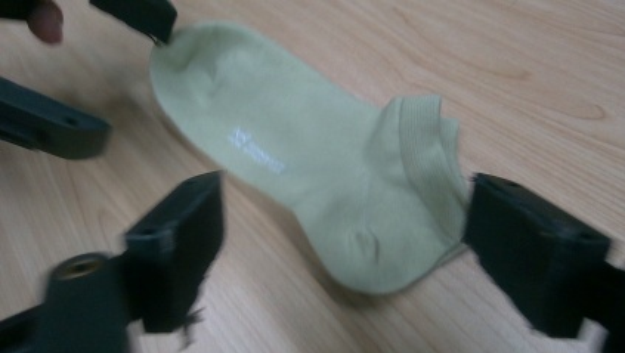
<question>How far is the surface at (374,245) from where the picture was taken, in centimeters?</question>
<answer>14.0 centimeters</answer>
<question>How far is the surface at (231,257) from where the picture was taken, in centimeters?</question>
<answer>15.5 centimeters</answer>
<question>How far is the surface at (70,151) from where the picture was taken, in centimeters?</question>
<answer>12.2 centimeters</answer>
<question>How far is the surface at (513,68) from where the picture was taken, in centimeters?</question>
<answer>18.8 centimeters</answer>
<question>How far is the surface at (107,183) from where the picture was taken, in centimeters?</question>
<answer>18.5 centimeters</answer>
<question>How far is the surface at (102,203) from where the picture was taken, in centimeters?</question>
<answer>17.9 centimeters</answer>
